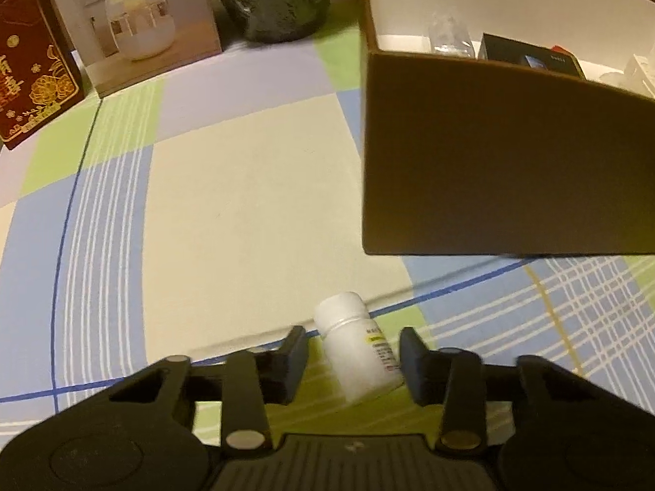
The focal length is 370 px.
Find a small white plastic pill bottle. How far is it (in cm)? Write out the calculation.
Location: (356, 351)
Edges: (326, 298), (378, 394)
Apparent size = sqrt((378 - 326)**2 + (394 - 298)**2) = 109 px
Actual size ~ 4.8 cm
Depth = focal length * actual size / apparent size = 370 * 4.8 / 109 = 16.3 cm
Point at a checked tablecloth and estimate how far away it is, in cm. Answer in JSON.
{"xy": [243, 188], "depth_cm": 22.0}
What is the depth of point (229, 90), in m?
0.270
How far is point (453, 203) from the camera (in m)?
0.155
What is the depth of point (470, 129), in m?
0.116
